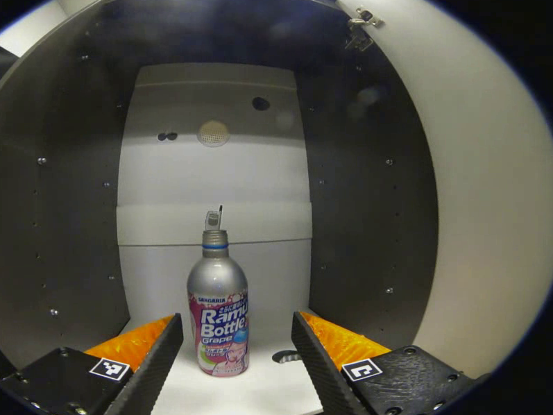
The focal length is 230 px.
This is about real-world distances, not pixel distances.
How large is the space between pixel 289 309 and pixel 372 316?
0.617 feet

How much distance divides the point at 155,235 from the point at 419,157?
0.373m

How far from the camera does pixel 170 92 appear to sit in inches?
13.97

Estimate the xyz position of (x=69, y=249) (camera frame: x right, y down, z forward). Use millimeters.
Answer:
(-217, 48, 154)

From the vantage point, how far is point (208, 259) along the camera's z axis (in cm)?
19.6

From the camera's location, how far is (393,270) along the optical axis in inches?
8.23

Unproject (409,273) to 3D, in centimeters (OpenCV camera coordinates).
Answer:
(13.7, 7.2, 18.6)

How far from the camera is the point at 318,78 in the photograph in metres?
0.345

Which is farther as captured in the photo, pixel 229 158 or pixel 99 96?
pixel 229 158

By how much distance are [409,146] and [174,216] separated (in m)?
0.341

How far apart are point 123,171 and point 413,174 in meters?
0.414

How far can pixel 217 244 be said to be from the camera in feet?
0.656

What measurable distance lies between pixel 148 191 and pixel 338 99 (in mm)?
348

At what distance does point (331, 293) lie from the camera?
1.084 feet

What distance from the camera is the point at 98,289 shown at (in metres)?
0.204

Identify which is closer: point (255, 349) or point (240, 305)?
point (240, 305)

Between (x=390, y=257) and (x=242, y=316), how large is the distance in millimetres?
171

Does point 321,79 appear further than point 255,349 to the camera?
Yes

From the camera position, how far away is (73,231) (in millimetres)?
168

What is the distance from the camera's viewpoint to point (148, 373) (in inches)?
2.38

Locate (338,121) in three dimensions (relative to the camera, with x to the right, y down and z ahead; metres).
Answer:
(0.099, -0.147, 0.308)

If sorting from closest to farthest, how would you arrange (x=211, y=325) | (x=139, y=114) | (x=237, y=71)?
1. (x=211, y=325)
2. (x=139, y=114)
3. (x=237, y=71)

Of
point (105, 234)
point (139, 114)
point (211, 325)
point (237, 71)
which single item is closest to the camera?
point (211, 325)
